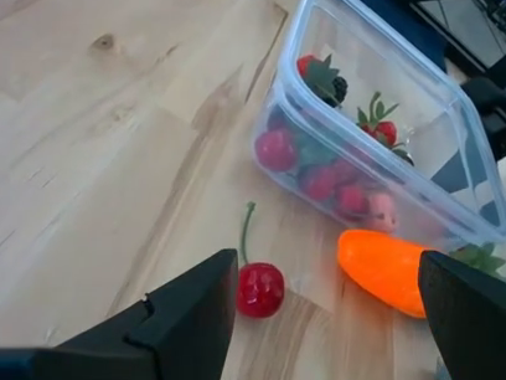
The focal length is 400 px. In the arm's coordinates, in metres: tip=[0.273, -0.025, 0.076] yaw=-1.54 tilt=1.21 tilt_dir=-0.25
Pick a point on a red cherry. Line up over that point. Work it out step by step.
Red cherry: at (261, 289)
Spot straight below the gripper: (218, 347)
Offset right in the picture ≈ 0.008 m
Offset up in the picture ≈ 0.019 m
Picture right, in the arm's axes = (cos(yaw), sin(yaw)) = (cos(-1.54), sin(-1.54)) = (0.031, -1.000)
Picture up, in the arm's axes = (-sin(yaw), cos(yaw)) = (1.000, 0.031)
Move = offset right × picture right + offset up × picture up = 0.008 × (0.031, -1.000) + 0.019 × (1.000, 0.031) = (0.019, -0.007) m
New position = tip + move = (0.273, -0.025) + (0.019, -0.007) = (0.292, -0.032) m
Distance to move = √(0.019² + (-0.007)²) = 0.02025 m
Lined up before moving (within 0.02 m)? 0.02025 ≥ 0.02, so no
